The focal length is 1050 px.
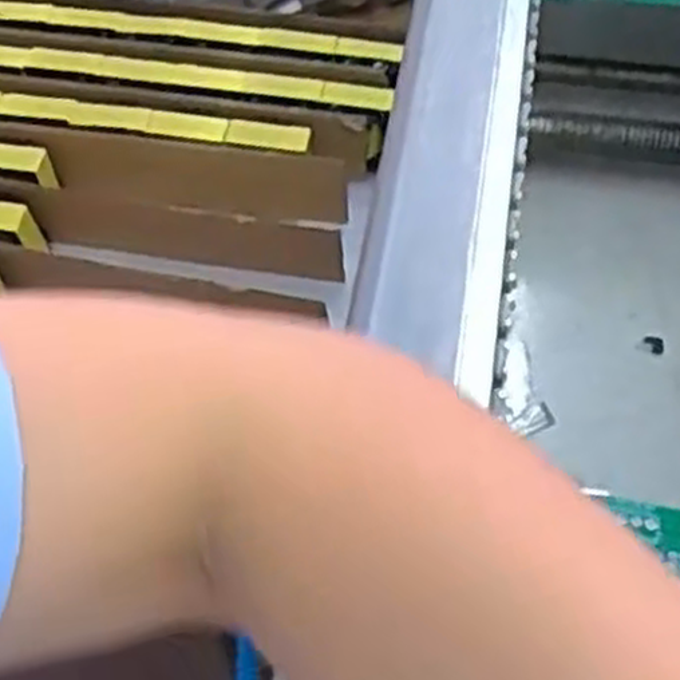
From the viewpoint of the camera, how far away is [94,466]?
0.678 feet

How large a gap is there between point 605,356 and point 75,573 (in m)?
0.322

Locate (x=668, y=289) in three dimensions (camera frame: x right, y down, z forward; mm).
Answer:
(149, -25, 493)

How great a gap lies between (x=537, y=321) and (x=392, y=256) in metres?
0.138

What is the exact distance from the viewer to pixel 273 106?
1.810 ft

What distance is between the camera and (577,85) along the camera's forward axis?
53.2 centimetres

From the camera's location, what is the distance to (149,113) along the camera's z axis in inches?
21.61

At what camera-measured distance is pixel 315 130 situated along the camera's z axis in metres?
0.545

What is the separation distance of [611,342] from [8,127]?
323 millimetres

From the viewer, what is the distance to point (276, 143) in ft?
1.759

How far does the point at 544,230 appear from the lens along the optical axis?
1.698 feet

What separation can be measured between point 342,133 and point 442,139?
16.3 cm

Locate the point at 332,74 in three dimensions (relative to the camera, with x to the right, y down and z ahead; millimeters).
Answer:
(-4, -147, 565)

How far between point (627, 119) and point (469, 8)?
0.126 meters

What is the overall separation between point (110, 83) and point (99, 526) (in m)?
0.407

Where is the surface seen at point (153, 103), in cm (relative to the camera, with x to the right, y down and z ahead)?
(-10.2, -13.0, 55.8)

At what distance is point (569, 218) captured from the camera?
1.717ft

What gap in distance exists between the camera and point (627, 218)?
1.710ft
